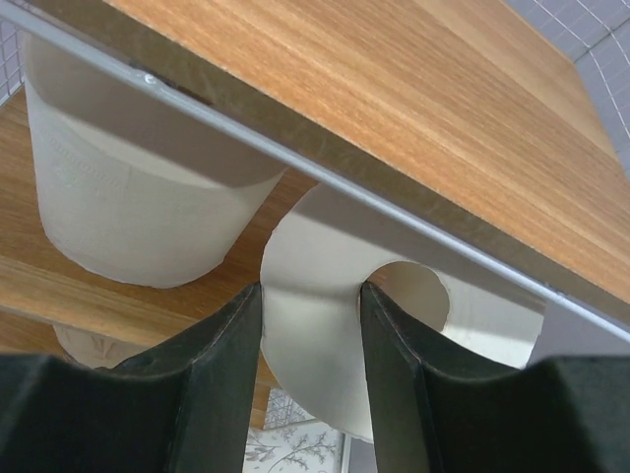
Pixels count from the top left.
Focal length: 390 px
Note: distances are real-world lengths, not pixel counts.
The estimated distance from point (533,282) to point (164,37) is 11.4cm.
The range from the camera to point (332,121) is 8.2cm.
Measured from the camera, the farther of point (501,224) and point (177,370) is point (501,224).
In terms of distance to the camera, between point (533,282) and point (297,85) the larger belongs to point (533,282).
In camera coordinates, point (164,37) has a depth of 6.8cm.
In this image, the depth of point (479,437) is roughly 4.9cm.
